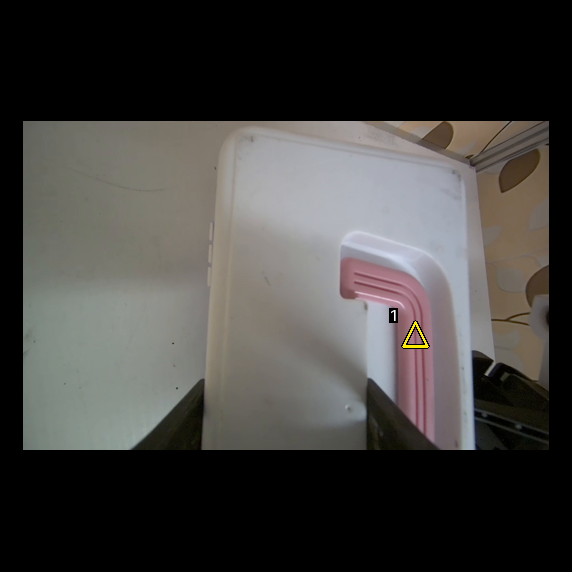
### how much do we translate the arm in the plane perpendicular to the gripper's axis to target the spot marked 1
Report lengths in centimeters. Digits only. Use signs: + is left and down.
[-7.4, -1.9]

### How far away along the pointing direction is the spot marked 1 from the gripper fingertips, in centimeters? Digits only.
1.8

